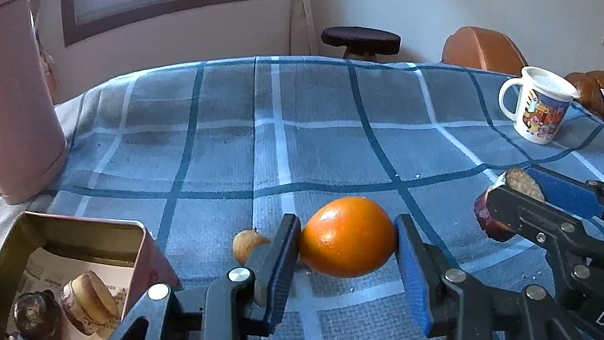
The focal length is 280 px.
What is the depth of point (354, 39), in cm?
190.7
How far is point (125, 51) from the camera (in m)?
0.84
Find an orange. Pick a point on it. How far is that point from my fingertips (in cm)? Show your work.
Where the fingertips would meet: pixel (343, 221), depth ~ 13.1 cm
Orange: pixel (350, 236), depth ~ 10.0 cm
Ahead = object depth - fingertip depth = 10.0 - 13.1 = -3.1 cm
Right of the fingertips ~ 0.3 cm
Down from the fingertips ~ -0.2 cm
Total distance = sqrt(ahead**2 + right**2 + down**2) = sqrt((-3.1)**2 + 0.3**2 + (-0.2)**2) = 3.1 cm
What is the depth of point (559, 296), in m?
0.07
